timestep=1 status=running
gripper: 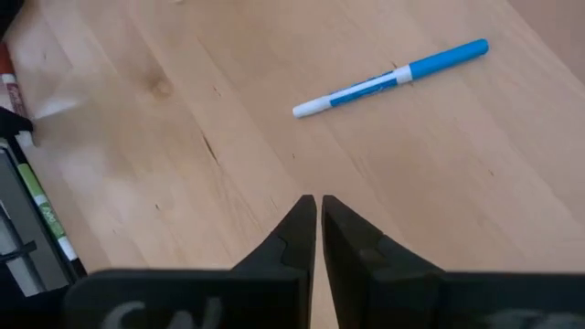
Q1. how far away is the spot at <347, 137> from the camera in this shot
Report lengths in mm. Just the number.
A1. 228

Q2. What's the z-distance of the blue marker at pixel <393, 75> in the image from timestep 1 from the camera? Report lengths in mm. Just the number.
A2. 206

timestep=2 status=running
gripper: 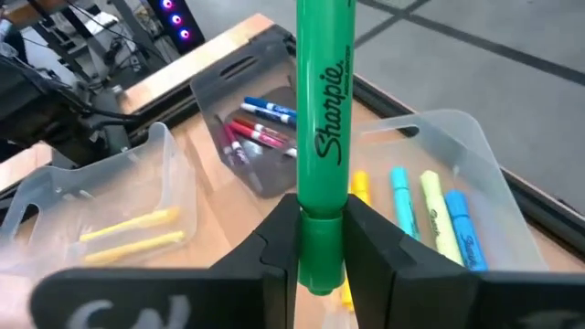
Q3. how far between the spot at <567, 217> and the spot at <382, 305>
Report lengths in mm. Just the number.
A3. 276

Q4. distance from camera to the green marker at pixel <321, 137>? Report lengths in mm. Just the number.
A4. 91

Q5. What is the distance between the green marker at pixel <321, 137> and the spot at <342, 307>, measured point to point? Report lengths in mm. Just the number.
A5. 226

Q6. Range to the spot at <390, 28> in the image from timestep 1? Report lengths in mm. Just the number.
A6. 212

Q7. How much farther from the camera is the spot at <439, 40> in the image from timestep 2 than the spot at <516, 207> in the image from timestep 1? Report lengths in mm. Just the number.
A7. 1488

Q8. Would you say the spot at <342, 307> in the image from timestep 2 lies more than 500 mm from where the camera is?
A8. no

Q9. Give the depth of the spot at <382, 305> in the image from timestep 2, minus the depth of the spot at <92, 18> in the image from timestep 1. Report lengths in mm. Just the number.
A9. -245

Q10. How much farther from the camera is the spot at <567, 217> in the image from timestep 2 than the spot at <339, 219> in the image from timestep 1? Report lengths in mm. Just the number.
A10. 162

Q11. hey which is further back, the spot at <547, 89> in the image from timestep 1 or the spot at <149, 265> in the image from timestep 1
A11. spot at <149, 265> in the image from timestep 1

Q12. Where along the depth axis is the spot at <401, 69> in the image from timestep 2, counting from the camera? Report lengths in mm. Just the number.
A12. 1619

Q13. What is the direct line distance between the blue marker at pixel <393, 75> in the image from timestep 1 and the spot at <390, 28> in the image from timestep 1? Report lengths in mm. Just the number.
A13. 36

